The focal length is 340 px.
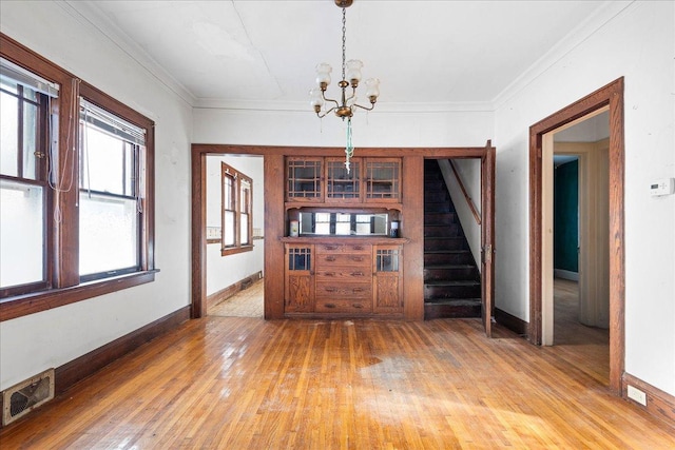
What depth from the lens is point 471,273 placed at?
16.2 ft

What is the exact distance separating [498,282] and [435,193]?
2060 mm

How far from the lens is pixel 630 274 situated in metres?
2.37

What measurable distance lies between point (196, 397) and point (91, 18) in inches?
118

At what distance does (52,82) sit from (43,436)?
2258mm

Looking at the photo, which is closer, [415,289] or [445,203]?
[415,289]

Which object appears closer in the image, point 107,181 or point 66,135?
point 66,135

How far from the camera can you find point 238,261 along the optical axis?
21.0 ft

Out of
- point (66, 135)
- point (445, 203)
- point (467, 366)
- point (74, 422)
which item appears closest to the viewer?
point (74, 422)

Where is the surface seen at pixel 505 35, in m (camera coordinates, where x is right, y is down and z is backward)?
(1.45, -1.64, -2.90)

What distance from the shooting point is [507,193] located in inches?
162

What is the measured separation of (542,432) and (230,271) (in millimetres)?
5084

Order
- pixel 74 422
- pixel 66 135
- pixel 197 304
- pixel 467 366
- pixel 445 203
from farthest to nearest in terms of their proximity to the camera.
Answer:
pixel 445 203, pixel 197 304, pixel 467 366, pixel 66 135, pixel 74 422

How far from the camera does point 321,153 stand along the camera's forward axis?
448cm

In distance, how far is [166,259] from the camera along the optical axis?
12.6ft

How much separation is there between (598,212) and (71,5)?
5623 millimetres

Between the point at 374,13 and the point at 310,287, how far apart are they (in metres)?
3.16

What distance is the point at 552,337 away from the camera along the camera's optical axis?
137 inches

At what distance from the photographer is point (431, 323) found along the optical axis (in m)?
4.30

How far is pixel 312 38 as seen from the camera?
116 inches

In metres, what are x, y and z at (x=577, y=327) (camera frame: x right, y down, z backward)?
(2.94, 1.25, -4.12)

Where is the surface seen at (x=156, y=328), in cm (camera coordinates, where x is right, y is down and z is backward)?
(-193, 110, -358)

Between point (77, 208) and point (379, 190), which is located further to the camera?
point (379, 190)
